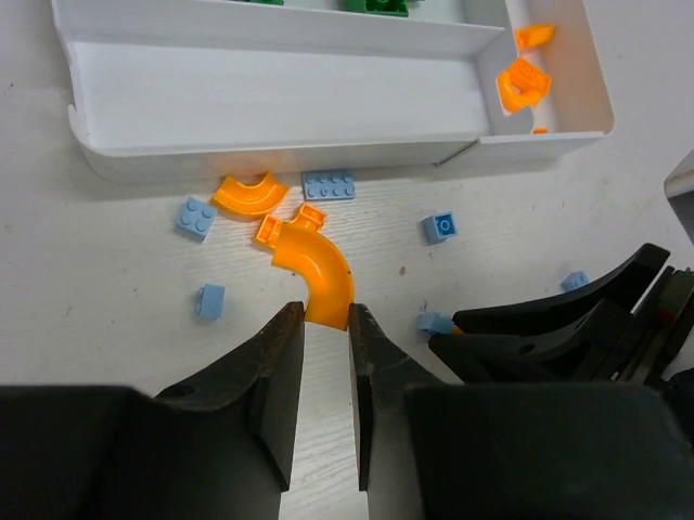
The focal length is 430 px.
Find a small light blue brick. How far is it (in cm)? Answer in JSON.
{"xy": [321, 184], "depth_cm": 25.1}
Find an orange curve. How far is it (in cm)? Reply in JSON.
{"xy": [234, 197], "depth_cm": 22.7}
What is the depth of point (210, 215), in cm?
21.6
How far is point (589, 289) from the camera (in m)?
0.20
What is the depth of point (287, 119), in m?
0.25
